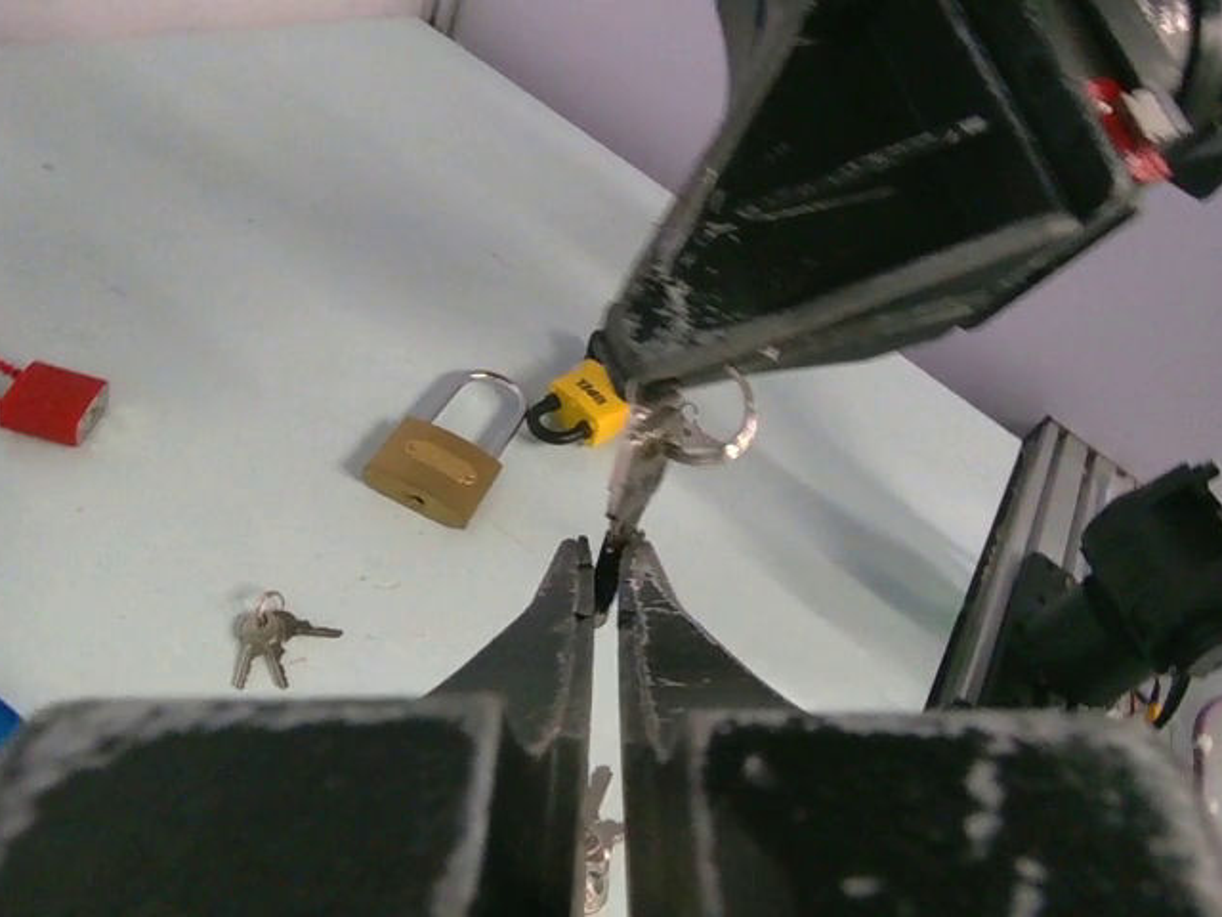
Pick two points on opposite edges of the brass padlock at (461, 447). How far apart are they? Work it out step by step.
Real span: about 5.4 cm
Endpoints: (411, 415), (498, 470)
Span in the image = sqrt((498 - 411)^2 + (470 - 415)^2) = 103 px
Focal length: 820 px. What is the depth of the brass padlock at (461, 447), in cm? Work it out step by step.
Distance = focal length * real span / span in the image = 820 * 5.4 / 103 = 43.0 cm
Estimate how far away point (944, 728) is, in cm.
3.4
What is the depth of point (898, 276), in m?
0.137
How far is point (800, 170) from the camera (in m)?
0.146
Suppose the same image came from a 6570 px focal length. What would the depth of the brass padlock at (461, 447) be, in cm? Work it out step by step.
Distance = focal length * real span / span in the image = 6570 * 5.4 / 103 = 344.4 cm
